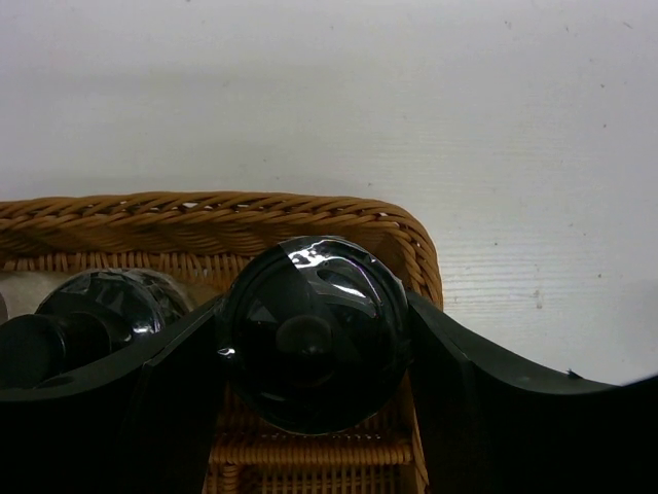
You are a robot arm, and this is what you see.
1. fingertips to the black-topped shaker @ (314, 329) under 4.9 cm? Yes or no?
yes
